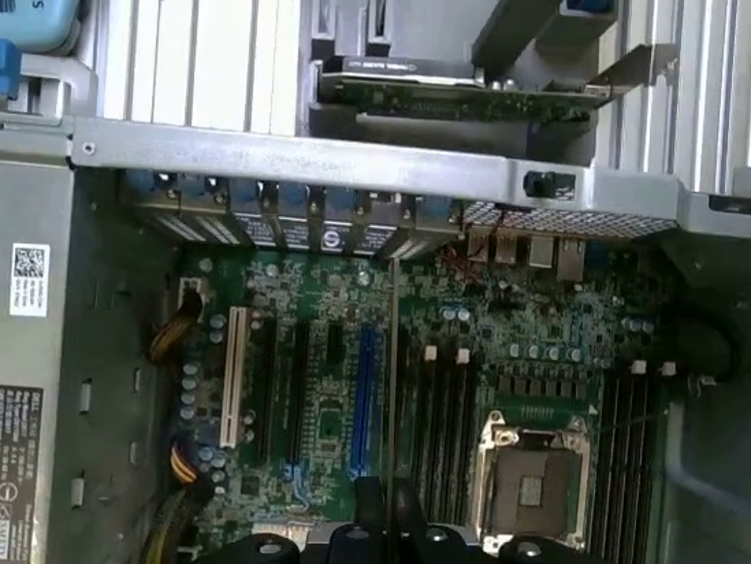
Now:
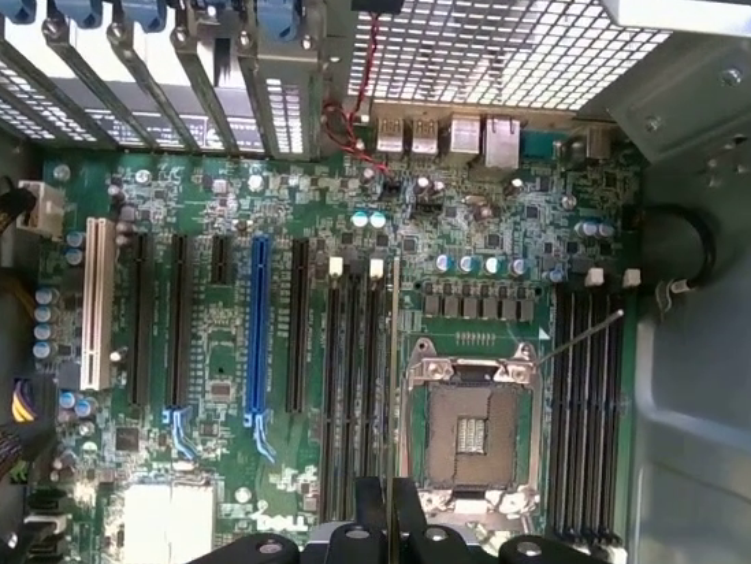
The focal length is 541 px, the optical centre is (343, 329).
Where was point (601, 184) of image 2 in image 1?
[644, 287]
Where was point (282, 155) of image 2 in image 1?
[388, 257]
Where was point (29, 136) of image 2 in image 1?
[187, 240]
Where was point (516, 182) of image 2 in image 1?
[577, 287]
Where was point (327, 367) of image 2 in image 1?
[416, 432]
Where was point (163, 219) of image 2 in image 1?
[286, 306]
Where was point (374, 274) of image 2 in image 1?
[461, 361]
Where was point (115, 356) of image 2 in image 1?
[248, 420]
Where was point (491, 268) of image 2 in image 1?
[553, 356]
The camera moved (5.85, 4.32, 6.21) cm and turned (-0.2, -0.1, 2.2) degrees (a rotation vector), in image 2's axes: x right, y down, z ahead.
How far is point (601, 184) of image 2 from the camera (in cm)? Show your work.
Match in image 1: (644, 287)
Lens distortion: small
With the camera's turn undone = (644, 287) rotated by (0.2, 0.1, -2.2) degrees = (643, 274)
Parallax in y = 274 - 184 = 90 px
Pixels from centre = 274 - 329 = -55 px
Depth = (focal length × move down - pixels from centre × move ahead) / parallax = (541 × 4.32 - (-55) × 6.21) / 90 = (2337.12 - (-341.55)) / 90 = 2678.67 / 90 = 29.8 cm
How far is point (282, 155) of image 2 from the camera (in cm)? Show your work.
Match in image 1: (388, 257)
Lens distortion: small
With the camera's turn undone = (388, 257) rotated by (0.2, 0.1, -2.2) degrees = (386, 253)
Parallax in x = 386 - 282 = 104 px
Pixels from centre = 386 - 343 = 43 px
Depth = (focal length × move right - pixels from centre × move ahead) / parallax = (541 × 5.85 - 43 × 6.21) / 104 = (3164.85 - 267.03) / 104 = 2897.82 / 104 = 27.9 cm
